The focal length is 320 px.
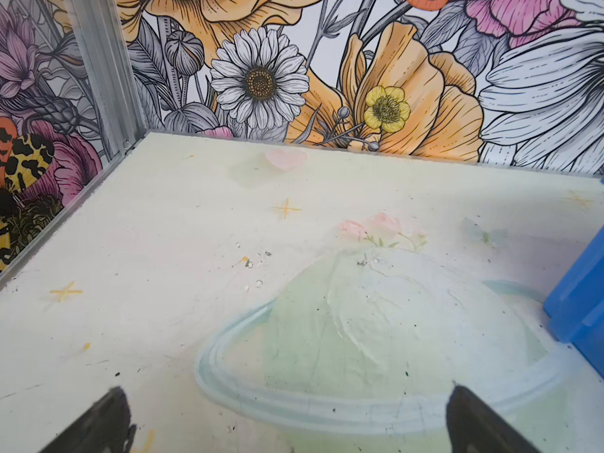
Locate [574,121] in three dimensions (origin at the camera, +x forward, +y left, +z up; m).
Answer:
(0.409, -0.335, 0.121)

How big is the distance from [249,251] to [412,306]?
139mm

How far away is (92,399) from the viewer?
186 millimetres

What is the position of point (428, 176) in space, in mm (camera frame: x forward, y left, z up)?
(386, -148, 56)

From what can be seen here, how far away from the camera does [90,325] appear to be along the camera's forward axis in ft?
0.720

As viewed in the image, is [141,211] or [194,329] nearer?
[194,329]

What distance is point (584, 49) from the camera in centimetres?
36.1

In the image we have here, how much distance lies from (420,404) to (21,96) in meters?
0.420

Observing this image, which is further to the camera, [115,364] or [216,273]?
[216,273]

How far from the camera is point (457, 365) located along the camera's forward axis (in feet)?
0.716

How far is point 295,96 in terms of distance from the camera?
0.424m

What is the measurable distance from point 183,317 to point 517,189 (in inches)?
14.78

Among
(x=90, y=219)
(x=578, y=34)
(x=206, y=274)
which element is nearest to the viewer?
(x=206, y=274)

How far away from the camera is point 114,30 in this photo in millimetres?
383

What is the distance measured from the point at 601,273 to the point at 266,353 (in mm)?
209

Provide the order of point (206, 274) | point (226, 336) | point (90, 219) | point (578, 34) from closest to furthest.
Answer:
point (226, 336) < point (206, 274) < point (90, 219) < point (578, 34)

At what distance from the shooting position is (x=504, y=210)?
1.138 feet

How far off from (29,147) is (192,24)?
0.722 ft

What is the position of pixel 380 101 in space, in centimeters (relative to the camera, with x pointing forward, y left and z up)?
(41.8, -10.0, 15.0)

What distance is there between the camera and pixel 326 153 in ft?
1.352

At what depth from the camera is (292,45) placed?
38.8 cm

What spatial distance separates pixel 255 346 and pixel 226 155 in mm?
245

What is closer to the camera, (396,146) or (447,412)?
(447,412)
